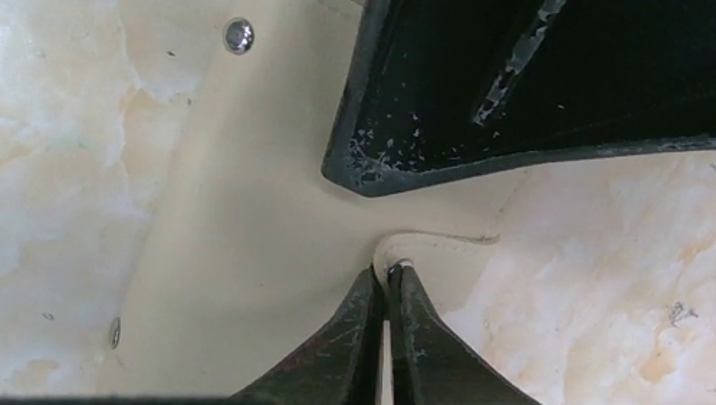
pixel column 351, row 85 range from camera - 10.7 centimeters.
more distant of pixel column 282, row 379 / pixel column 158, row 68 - Pixel column 158, row 68.
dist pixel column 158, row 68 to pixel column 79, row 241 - 4.3 centimeters.
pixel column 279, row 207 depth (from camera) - 14.6 centimeters.
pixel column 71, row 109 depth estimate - 12.7 centimeters.
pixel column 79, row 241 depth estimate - 14.0 centimeters.
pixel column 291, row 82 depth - 13.4 centimeters.
